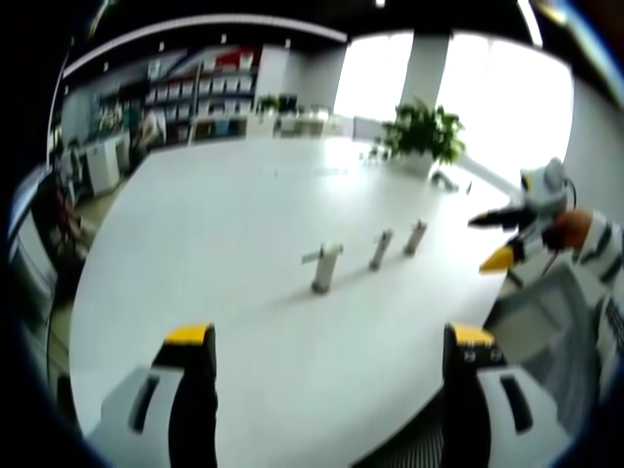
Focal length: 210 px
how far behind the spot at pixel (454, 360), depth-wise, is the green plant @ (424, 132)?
0.687 m
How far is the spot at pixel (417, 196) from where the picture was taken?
0.608 m
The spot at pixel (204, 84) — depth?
3.192 m
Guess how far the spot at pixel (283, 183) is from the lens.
0.496 m
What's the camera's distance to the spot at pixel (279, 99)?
3.062 m
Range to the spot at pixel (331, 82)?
3.716 m
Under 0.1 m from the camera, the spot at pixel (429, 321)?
no
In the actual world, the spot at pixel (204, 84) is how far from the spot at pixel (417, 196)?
5.361 m
